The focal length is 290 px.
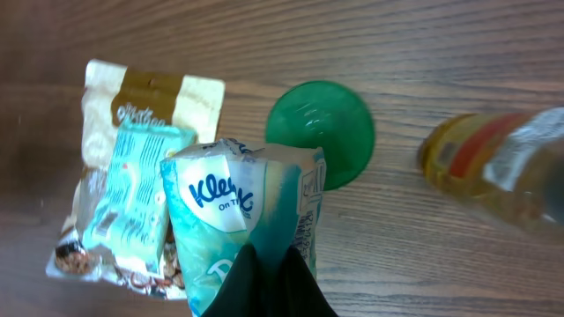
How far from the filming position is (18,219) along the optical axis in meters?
0.362

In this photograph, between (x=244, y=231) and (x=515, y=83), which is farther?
(x=515, y=83)

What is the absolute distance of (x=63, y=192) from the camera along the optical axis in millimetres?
337

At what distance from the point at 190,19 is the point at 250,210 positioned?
0.252 m

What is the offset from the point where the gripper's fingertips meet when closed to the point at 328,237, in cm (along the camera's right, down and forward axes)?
(4.4, 3.7, 16.2)

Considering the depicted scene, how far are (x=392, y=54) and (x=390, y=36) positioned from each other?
0.014m

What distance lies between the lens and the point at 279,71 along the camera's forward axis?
255 millimetres

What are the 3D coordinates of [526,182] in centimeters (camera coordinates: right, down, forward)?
(8.5, 0.9, 9.7)

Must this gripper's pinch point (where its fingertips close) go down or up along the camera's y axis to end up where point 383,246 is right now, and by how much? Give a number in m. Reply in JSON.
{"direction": "down", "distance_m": 0.042}

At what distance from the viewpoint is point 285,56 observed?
253 mm

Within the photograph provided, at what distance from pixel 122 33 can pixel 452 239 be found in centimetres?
36.8

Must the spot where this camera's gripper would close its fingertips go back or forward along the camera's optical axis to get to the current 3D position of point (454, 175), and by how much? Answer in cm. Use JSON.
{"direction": "forward", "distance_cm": 5.2}

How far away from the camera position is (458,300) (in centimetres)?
23.2

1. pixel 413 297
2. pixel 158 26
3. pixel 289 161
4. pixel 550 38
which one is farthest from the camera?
pixel 158 26

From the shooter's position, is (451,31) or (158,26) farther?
(158,26)

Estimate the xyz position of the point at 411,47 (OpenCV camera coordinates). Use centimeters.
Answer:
(10.5, -8.7, 22.5)

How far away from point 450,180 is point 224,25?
22.7cm

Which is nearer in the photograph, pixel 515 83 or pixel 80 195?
pixel 515 83

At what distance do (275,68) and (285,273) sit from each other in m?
0.212

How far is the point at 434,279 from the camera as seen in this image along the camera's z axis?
236mm

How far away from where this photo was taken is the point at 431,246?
9.23 inches

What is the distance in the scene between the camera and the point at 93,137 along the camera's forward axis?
0.948ft

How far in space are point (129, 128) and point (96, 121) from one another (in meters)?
0.049

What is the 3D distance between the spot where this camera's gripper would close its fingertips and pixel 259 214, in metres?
0.022

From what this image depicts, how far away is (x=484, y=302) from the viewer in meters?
0.228

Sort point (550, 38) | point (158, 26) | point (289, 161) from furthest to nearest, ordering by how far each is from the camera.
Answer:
point (158, 26), point (550, 38), point (289, 161)

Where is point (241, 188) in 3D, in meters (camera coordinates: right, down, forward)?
(-0.011, 0.009, 0.084)
